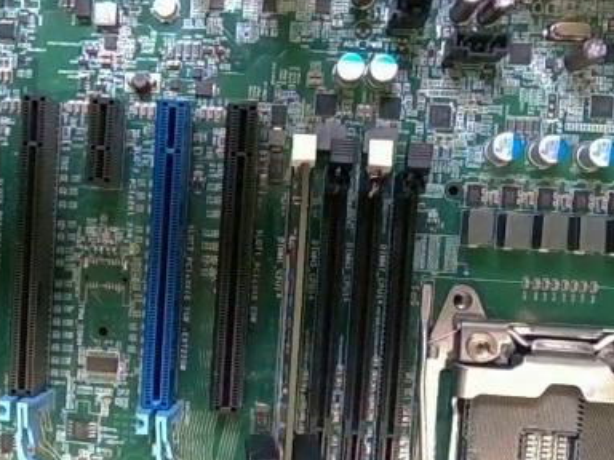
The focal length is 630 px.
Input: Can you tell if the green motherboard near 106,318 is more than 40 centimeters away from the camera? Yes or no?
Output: no
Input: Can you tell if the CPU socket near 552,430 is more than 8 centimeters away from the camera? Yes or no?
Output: yes
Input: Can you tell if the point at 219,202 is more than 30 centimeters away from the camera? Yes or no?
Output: no
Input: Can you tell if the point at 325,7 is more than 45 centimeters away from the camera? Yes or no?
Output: no
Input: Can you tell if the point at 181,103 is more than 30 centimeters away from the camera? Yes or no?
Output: no
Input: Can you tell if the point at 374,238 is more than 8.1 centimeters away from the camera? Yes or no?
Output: yes
